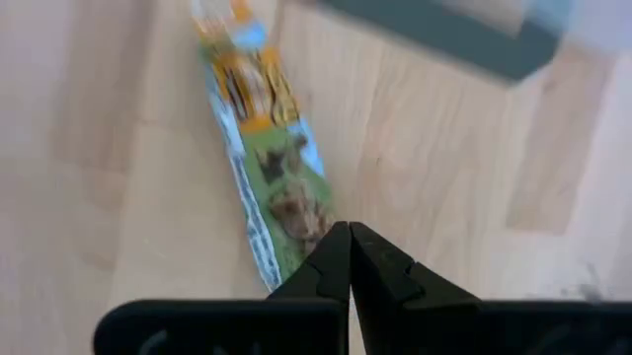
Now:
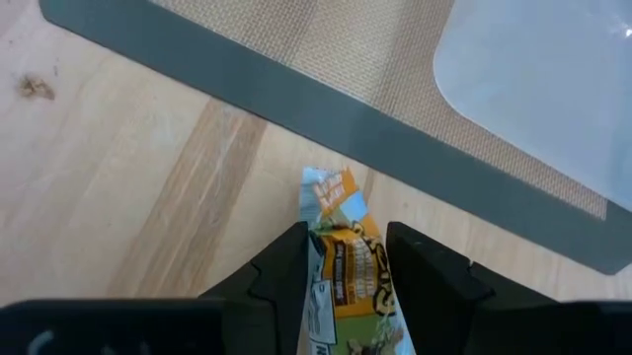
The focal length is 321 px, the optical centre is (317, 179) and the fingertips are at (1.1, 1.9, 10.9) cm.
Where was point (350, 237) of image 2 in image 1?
[237, 65]
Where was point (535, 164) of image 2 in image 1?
out of view
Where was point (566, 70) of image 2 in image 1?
out of view
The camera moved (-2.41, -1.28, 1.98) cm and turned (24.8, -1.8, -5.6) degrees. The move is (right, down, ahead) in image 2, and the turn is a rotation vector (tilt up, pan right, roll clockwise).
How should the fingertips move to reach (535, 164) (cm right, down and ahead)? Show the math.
Same point in image 1: out of view, so can't triangulate
Estimated depth: about 15.1 cm
Right of the camera = (x - centre x) * depth / focal length = (535 - 317) * 15.1 / 321 = 10.3 cm
Down from the camera = (y - centre y) * depth / focal length = (164 - 179) * 15.1 / 321 = -0.7 cm
Offset = (right, down, depth) - fingertips = (10.3, -0.7, 15.1) - (1.1, 1.9, 10.9) = (9.2, -2.6, 4.2) cm
Between the fingers? no
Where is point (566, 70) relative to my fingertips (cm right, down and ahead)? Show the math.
Same point in image 1: out of view, so can't triangulate
Estimated depth: about 17.2 cm
Right of the camera: about 13.5 cm
Down from the camera: about -5.9 cm
Offset = (right, down, depth) - fingertips = (13.5, -5.9, 17.2) - (1.1, 1.9, 10.9) = (12.4, -7.8, 6.3) cm
Between the fingers? no
